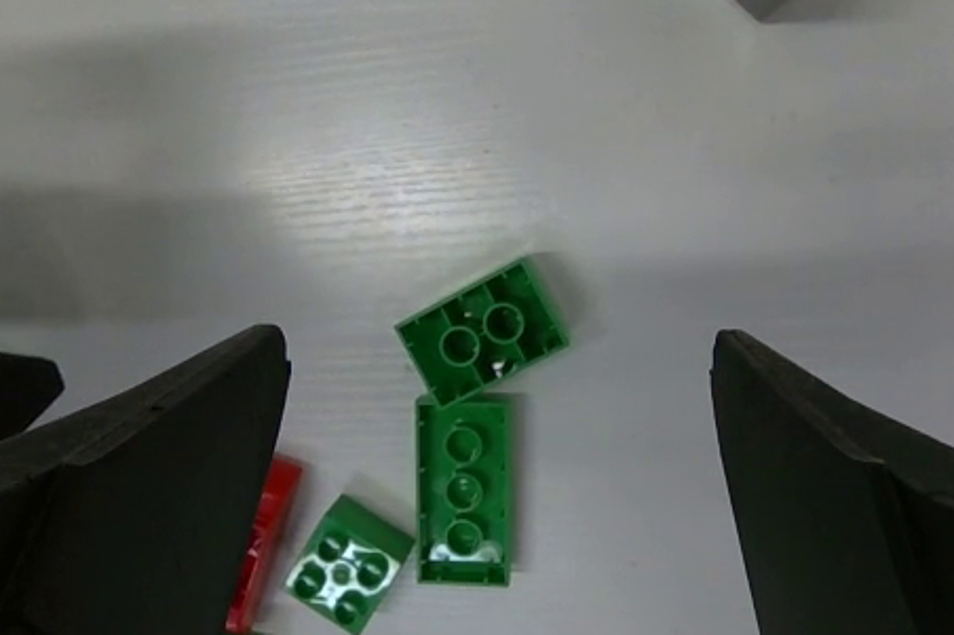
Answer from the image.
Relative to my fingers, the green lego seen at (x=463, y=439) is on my left.
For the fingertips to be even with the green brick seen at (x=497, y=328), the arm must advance 7.0 cm.
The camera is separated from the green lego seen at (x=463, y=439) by 27.9 cm.
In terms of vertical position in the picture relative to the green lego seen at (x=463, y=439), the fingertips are further up.
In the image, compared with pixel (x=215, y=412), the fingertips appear higher.
